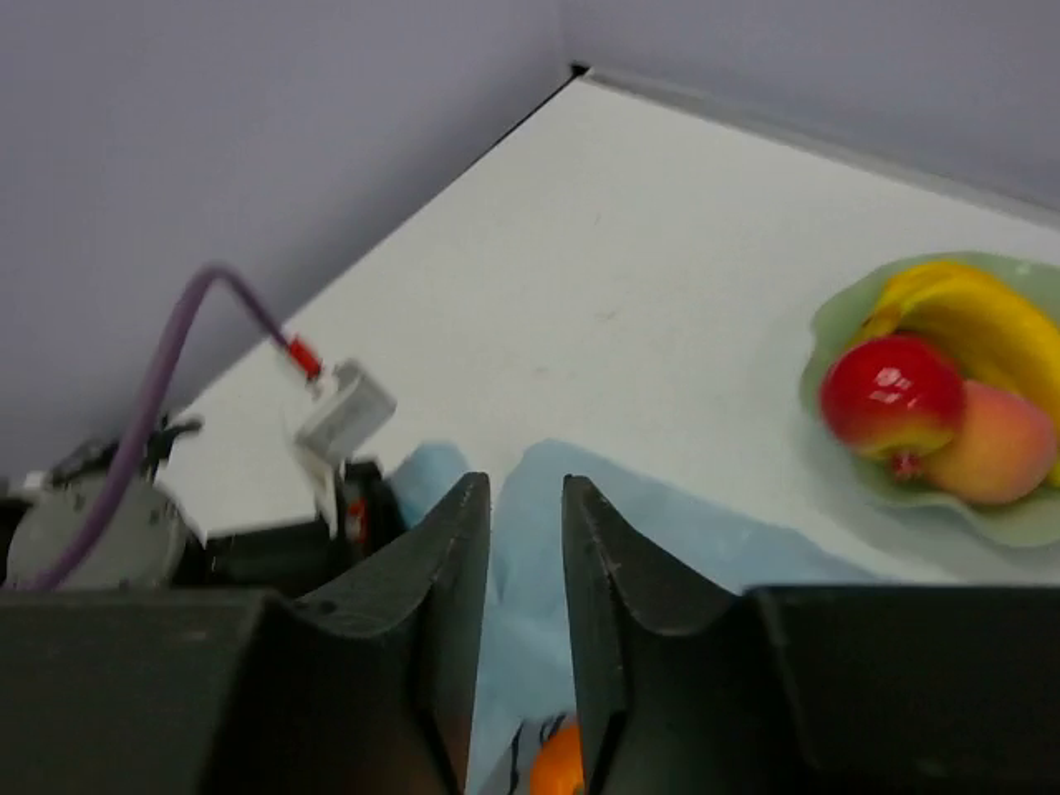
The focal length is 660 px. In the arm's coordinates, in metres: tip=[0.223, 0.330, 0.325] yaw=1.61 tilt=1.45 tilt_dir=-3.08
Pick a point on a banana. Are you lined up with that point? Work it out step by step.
Banana: at (958, 307)
Where the gripper would land if it went straight down: (633, 708)
Gap right in the picture ≈ 0.239 m
Gap up in the picture ≈ 0.224 m
Picture right, in the arm's axes = (cos(yaw), sin(yaw)) = (cos(1.61), sin(1.61)) = (-0.039, 0.999)
Picture up, in the arm's axes = (-sin(yaw), cos(yaw)) = (-0.999, -0.039)
Move = gap right × picture right + gap up × picture up = 0.239 × (-0.039, 0.999) + 0.224 × (-0.999, -0.039) = (-0.233, 0.230) m
New position = tip + move = (0.223, 0.330) + (-0.233, 0.230) = (-0.010, 0.560) m
Length of the move = √((-0.233)² + 0.230²) = 0.327 m
Lined up (within 0.02 m)? 0.327 ≥ 0.02, so no
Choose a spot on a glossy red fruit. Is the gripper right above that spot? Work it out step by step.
Glossy red fruit: at (891, 393)
Where the gripper would land if it went straight down: (633, 708)
Gap right in the picture ≈ 0.162 m
Gap up in the picture ≈ 0.136 m
Picture right, in the arm's axes = (cos(yaw), sin(yaw)) = (cos(1.61), sin(1.61)) = (-0.039, 0.999)
Picture up, in the arm's axes = (-sin(yaw), cos(yaw)) = (-0.999, -0.039)
Move = gap right × picture right + gap up × picture up = 0.162 × (-0.039, 0.999) + 0.136 × (-0.999, -0.039) = (-0.142, 0.157) m
New position = tip + move = (0.223, 0.330) + (-0.142, 0.157) = (0.081, 0.487) m
Length of the move = √((-0.142)² + 0.157²) = 0.212 m
Lined up (within 0.02 m)? 0.212 ≥ 0.02, so no
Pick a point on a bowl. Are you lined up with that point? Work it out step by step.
Bowl: at (1029, 522)
Where the gripper would land if it went straight down: (633, 708)
Gap right in the picture ≈ 0.242 m
Gap up in the picture ≈ 0.086 m
Picture right, in the arm's axes = (cos(yaw), sin(yaw)) = (cos(1.61), sin(1.61)) = (-0.039, 0.999)
Picture up, in the arm's axes = (-sin(yaw), cos(yaw)) = (-0.999, -0.039)
Move = gap right × picture right + gap up × picture up = 0.242 × (-0.039, 0.999) + 0.086 × (-0.999, -0.039) = (-0.095, 0.238) m
New position = tip + move = (0.223, 0.330) + (-0.095, 0.238) = (0.128, 0.568) m
Length of the move = √((-0.095)² + 0.238²) = 0.256 m
Lined up (within 0.02 m)? 0.256 ≥ 0.02, so no
